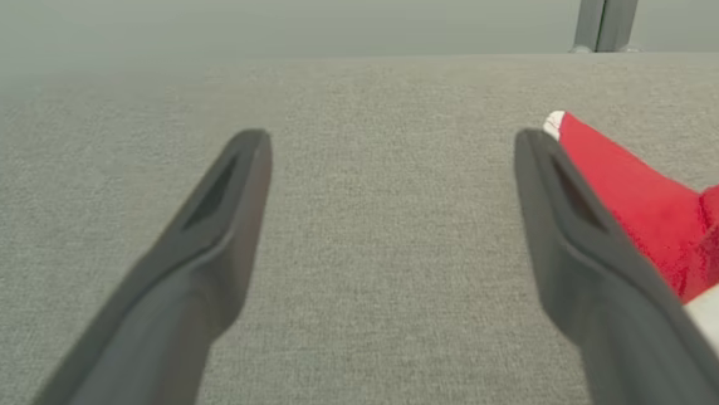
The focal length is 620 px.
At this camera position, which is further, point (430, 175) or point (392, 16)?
point (392, 16)

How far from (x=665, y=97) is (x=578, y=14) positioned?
15.49 inches

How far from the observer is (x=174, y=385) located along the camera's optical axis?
0.07 meters

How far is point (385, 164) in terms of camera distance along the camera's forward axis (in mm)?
348

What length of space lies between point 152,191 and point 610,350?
303mm

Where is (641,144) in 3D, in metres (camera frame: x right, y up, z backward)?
(0.166, 0.035, -0.356)

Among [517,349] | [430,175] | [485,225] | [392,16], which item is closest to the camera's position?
[517,349]

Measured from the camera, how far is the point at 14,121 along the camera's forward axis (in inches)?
16.70

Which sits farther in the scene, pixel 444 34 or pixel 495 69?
pixel 444 34

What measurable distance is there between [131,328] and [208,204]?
0.02 meters

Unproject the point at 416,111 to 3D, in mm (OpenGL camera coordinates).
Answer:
(38, 60, -398)

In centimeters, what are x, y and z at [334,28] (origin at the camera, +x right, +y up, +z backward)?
(-3.0, 22.4, -76.4)

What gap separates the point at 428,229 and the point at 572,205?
21.7 cm

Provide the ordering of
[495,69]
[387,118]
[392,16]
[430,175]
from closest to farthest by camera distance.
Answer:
[430,175] < [387,118] < [495,69] < [392,16]

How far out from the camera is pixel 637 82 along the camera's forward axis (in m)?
0.43

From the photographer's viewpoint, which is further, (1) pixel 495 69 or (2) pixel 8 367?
(1) pixel 495 69

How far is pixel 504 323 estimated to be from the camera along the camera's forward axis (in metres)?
0.26

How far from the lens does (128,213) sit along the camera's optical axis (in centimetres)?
32.6

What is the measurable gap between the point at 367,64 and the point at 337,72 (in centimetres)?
2.6

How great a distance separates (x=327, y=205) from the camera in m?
0.32

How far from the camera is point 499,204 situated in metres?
0.32

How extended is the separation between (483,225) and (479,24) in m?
0.52

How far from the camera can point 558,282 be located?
0.282 feet
